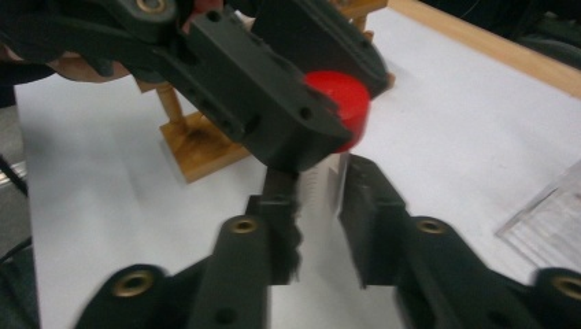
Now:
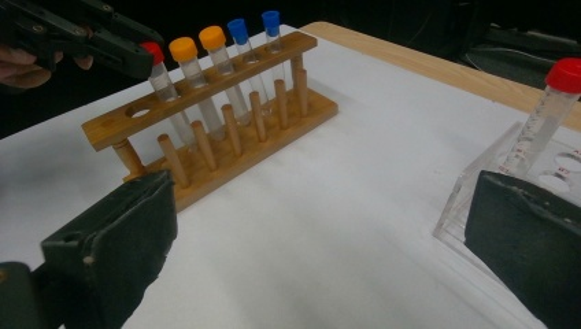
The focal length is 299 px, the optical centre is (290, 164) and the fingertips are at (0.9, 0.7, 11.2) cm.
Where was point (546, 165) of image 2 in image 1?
out of view
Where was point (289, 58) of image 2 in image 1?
[352, 17]
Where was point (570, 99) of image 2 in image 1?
out of view
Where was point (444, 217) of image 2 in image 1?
[516, 220]
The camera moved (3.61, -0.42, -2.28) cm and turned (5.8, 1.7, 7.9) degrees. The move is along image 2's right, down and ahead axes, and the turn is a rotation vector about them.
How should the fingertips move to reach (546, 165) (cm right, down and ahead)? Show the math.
Match in image 1: out of view, so can't triangulate
Depth by eye ≈ 19.1 cm
Right of the camera ≈ 16.5 cm
Down from the camera ≈ 0.1 cm
Offset = (right, down, depth) - fingertips = (16.5, 0.1, 19.1) - (0.9, 0.7, 11.2) = (15.6, -0.6, 7.9) cm
If I closed now, would that point be between the fingertips? no
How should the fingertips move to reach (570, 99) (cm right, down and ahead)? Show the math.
Match in image 1: out of view, so can't triangulate
Depth by eye ≈ 16.9 cm
Right of the camera ≈ 16.0 cm
Down from the camera ≈ -3.7 cm
Offset = (right, down, depth) - fingertips = (16.0, -3.7, 16.9) - (0.9, 0.7, 11.2) = (15.1, -4.4, 5.7) cm
If I closed now, would that point be between the fingertips? no
